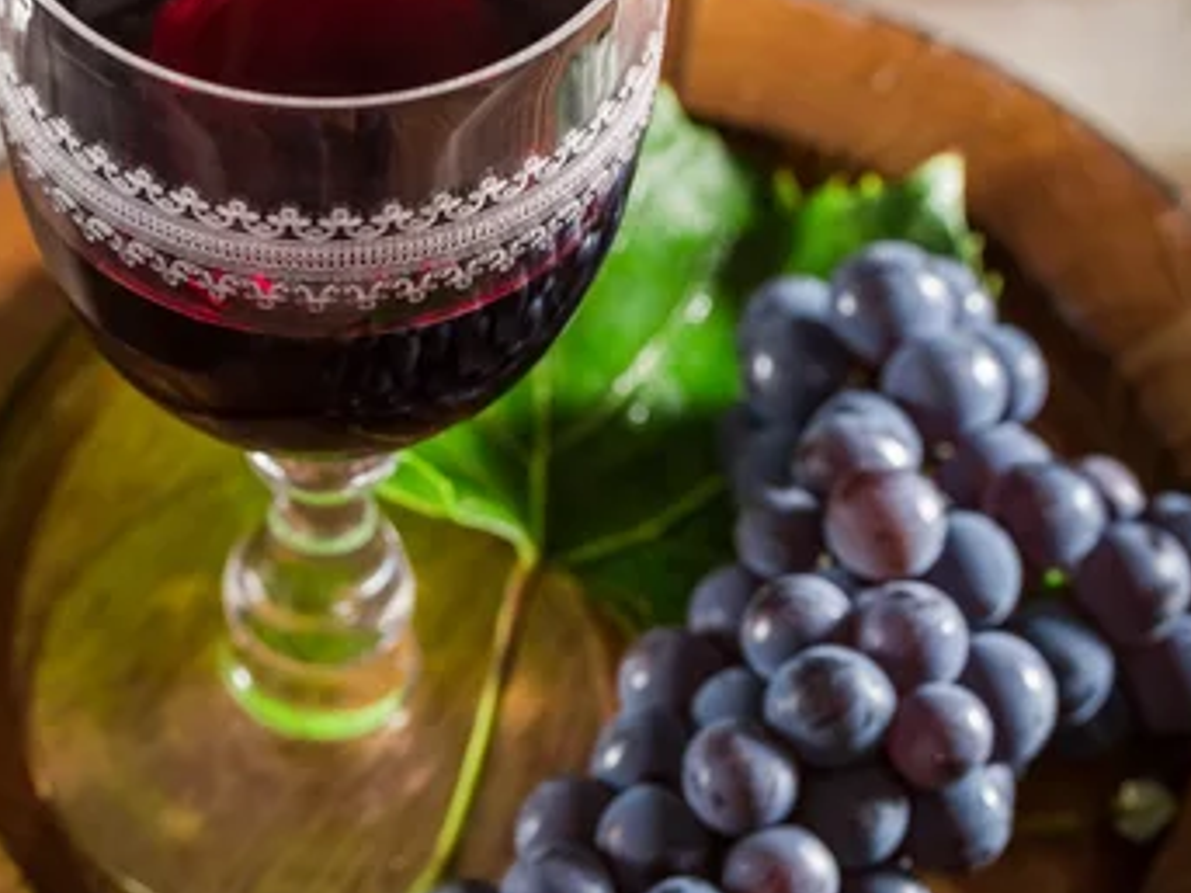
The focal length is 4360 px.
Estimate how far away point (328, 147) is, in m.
0.417
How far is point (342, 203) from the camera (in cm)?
42.2
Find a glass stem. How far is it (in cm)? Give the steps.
Position in the image: (321, 602)
Opposite edges: (317, 460), (321, 738)
Span in the image = sqrt((321 - 317)^2 + (738 - 460)^2) = 278 px
True span ≈ 3.3 cm
Distance = focal length * true span / span in the image = 4360 * 3.3 / 278 = 51.8 cm
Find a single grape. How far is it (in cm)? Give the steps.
Position in the image: (789, 359)
Opposite edges: (772, 297), (803, 418)
Span in the image = sqrt((803 - 772)^2 + (418 - 297)^2) = 125 px
True span ≈ 1.4 cm
Distance = focal length * true span / span in the image = 4360 * 1.4 / 125 = 48.8 cm
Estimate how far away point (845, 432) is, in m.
0.485
